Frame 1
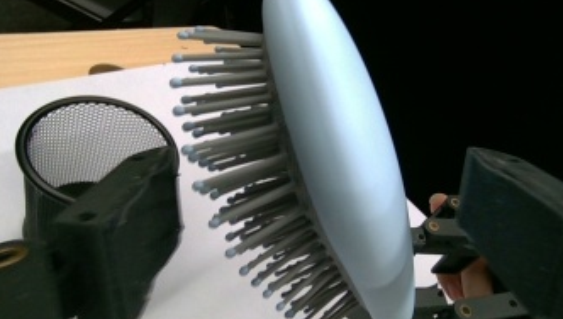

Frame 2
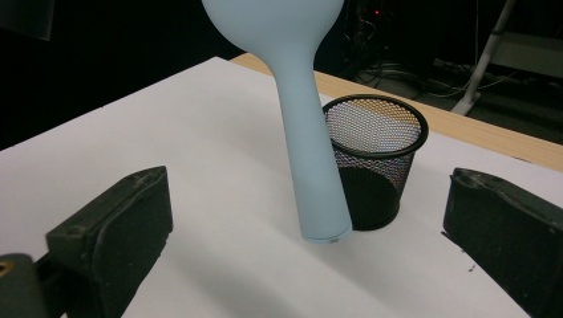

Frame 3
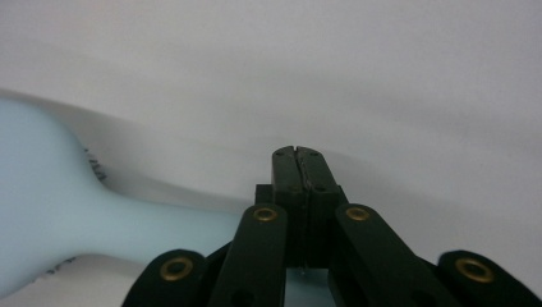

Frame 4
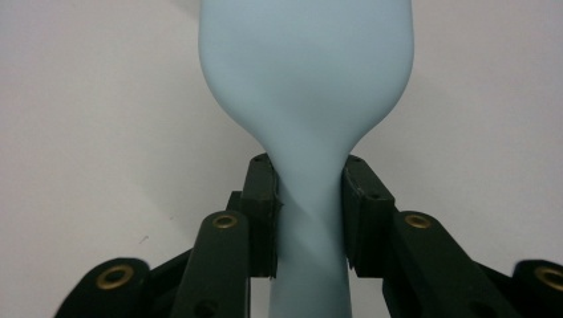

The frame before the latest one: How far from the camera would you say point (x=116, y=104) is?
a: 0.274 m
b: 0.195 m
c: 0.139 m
c: 0.139 m

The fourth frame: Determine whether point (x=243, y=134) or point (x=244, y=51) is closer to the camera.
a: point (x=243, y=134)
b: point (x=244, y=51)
b: point (x=244, y=51)

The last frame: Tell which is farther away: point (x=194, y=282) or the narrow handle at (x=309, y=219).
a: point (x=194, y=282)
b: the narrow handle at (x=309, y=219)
b: the narrow handle at (x=309, y=219)

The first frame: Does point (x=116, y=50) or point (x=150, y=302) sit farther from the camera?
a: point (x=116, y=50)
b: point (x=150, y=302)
a: point (x=116, y=50)

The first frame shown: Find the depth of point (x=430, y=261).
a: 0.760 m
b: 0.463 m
b: 0.463 m

